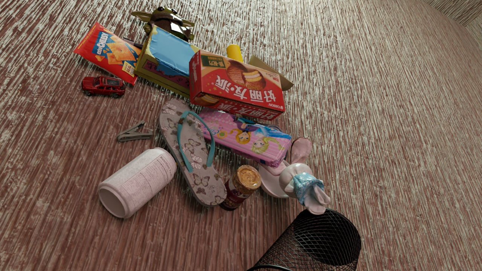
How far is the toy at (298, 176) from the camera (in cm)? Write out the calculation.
Edges: (294, 140), (319, 214)
True size across the line of sight ≈ 17.1 cm
Size in the image = √((319 − 294)² + (214 − 140)²) = 78 px
Focal length ≈ 350 px
Depth = focal length × true size ÷ size in the image = 350 × 17.1 ÷ 78 = 76.7 cm
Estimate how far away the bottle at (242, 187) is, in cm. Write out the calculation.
Edges: (219, 206), (256, 169)
True size across the line of sight ≈ 10.8 cm
Size in the image = √((256 − 219)² + (206 − 169)²) = 52 px
Depth = focal length × true size ÷ size in the image = 350 × 10.8 ÷ 52 = 72.7 cm
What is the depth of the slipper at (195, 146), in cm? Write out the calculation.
Edges: (169, 100), (220, 203)
True size across the line of sight ≈ 23.8 cm
Size in the image = √((220 − 169)² + (203 − 100)²) = 115 px
Depth = focal length × true size ÷ size in the image = 350 × 23.8 ÷ 115 = 72.4 cm
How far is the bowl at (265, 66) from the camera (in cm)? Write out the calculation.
Edges: (250, 57), (290, 88)
True size across the line of sight ≈ 15.0 cm
Size in the image = √((290 − 250)² + (88 − 57)²) = 51 px
Depth = focal length × true size ÷ size in the image = 350 × 15.0 ÷ 51 = 102.9 cm
